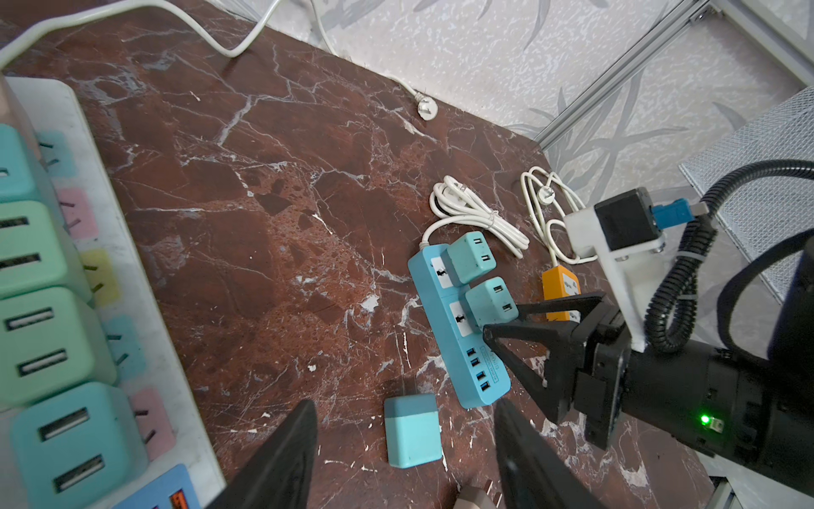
1. sideways move needed to align with the blue power strip at [479, 375]? (Unit: m)
0.073 to the right
2. Straight-line distance, gripper fingertips to the teal plug at [490, 301]? (Unit: m)
0.192
3. Would a 0.3 meters advance of the TCP along its approach vector fall short of the blue power strip at [479, 375]? (Y/N)
N
